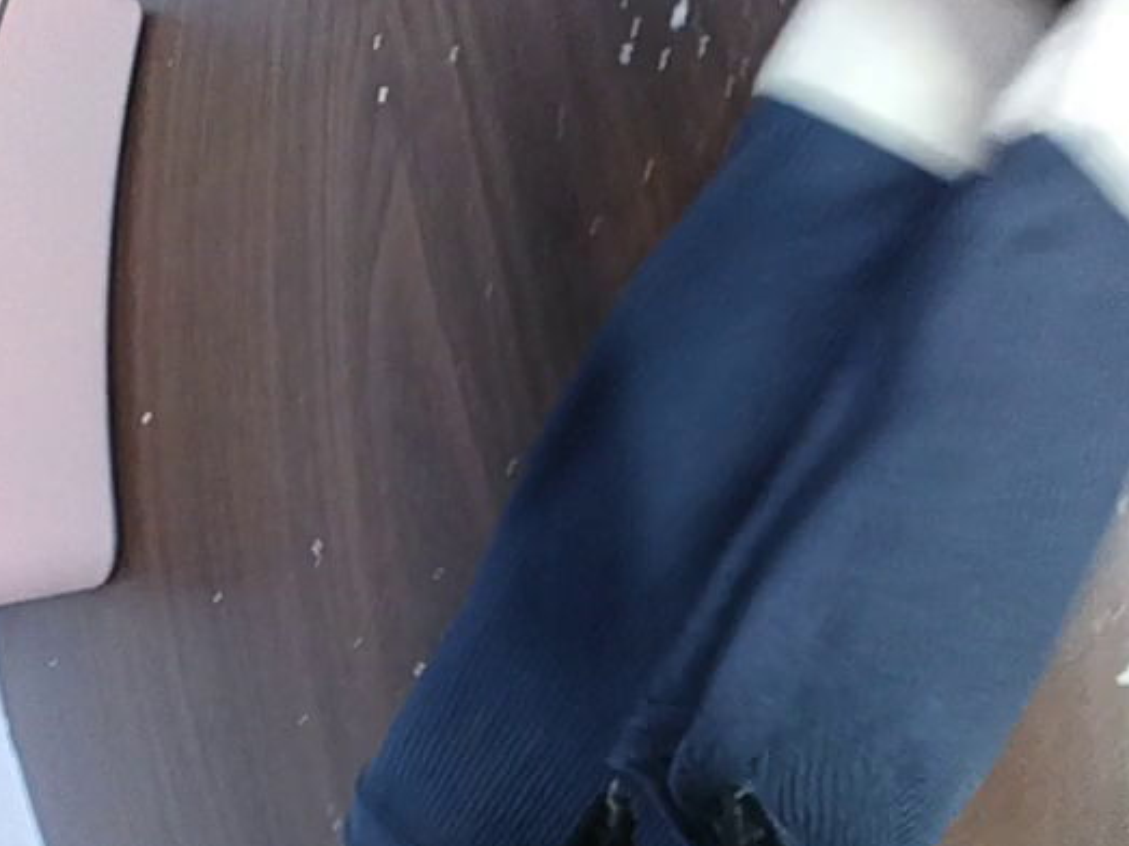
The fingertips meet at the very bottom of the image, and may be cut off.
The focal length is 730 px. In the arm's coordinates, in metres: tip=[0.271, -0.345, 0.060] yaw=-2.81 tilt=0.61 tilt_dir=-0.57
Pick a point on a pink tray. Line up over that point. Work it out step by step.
Pink tray: pixel (50, 344)
Going straight down, the gripper lands at: (771, 726)
Error right in the picture ≈ -0.261 m
Error up in the picture ≈ 0.097 m
Picture right, in the arm's axes = (cos(yaw), sin(yaw)) = (cos(-2.81), sin(-2.81)) = (-0.946, -0.326)
Picture up, in the arm's axes = (-sin(yaw), cos(yaw)) = (0.326, -0.946)
Move = error right · picture right + error up · picture up = -0.261 · (-0.946, -0.326) + 0.097 · (0.326, -0.946) = (0.279, -0.007) m
New position = tip + move = (0.271, -0.345) + (0.279, -0.007) = (0.550, -0.352) m
Distance to move = √(0.279² + (-0.007)²) = 0.279 m
Lined up already (within 0.02 m)? 0.279 ≥ 0.02, so no
